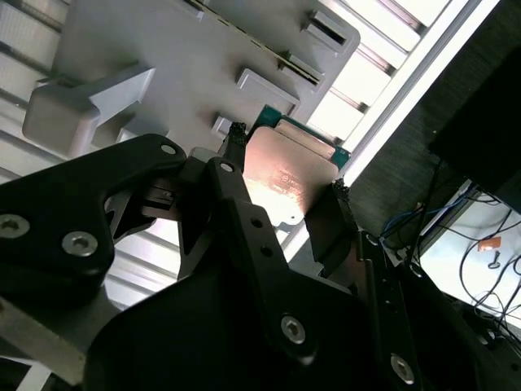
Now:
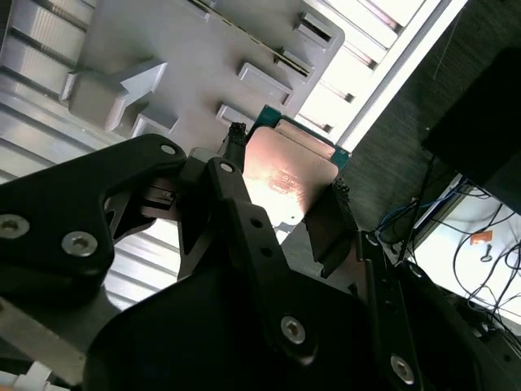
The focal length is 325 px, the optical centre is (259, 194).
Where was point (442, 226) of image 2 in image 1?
[449, 232]
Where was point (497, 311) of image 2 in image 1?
[504, 318]
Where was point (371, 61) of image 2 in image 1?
[389, 66]
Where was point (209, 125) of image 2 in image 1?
[204, 138]
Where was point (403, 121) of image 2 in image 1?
[409, 124]
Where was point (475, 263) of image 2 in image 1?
[483, 270]
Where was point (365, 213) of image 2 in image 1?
[369, 217]
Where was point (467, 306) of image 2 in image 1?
[473, 313]
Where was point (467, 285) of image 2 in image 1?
[474, 292]
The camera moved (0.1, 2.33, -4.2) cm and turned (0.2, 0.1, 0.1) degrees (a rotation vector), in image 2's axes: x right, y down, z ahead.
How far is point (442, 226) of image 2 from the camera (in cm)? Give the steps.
Match in image 1: (449, 232)
Lens distortion: small
Without the rotation = (449, 232) rotated by (-0.2, -0.1, -0.1) degrees = (448, 233)
Parallax in y = 233 - 226 = 7 px, too small to triangulate
Depth: about 129.6 cm
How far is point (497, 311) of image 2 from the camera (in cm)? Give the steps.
Match in image 1: (504, 318)
Lens distortion: small
Without the rotation = (504, 318) rotated by (-0.2, -0.1, -0.1) degrees = (504, 319)
Parallax in y = 319 - 311 = 8 px, too small to triangulate
Depth: about 159.0 cm
